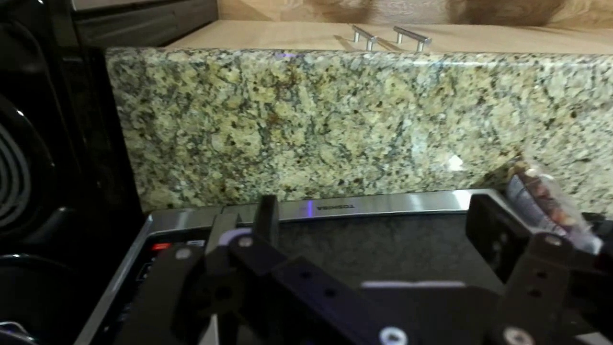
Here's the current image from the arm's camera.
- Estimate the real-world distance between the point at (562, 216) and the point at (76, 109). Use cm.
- 55.7 centimetres.
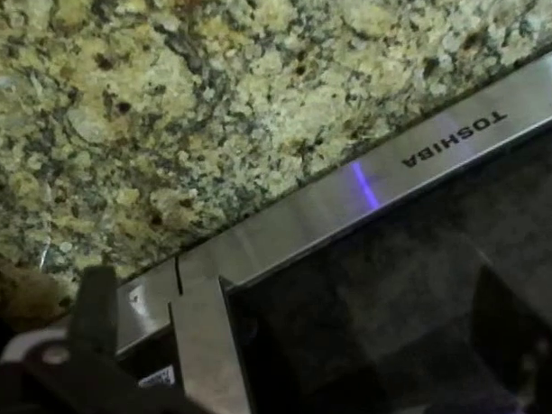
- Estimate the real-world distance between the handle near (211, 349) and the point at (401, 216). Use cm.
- 11.5 centimetres.
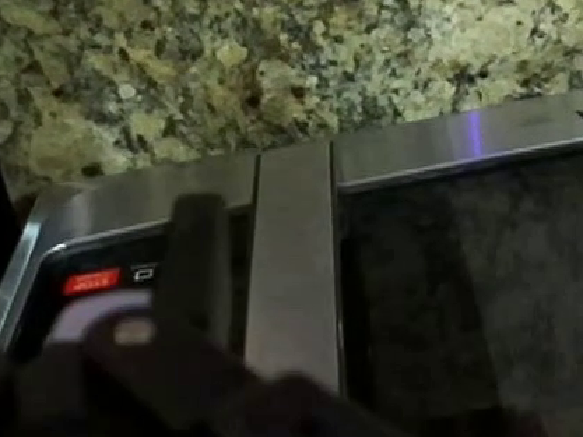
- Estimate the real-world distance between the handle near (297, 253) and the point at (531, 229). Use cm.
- 9.9 centimetres.
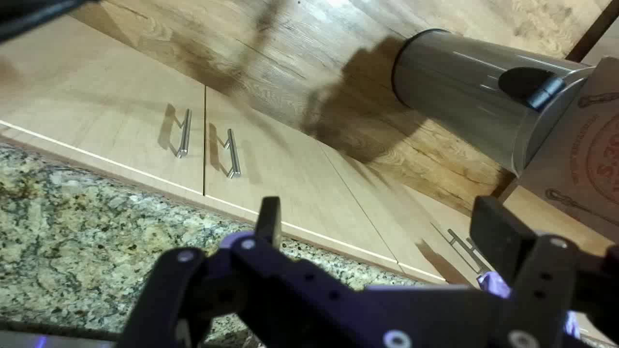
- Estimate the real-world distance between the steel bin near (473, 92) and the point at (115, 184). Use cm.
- 84.1 centimetres.
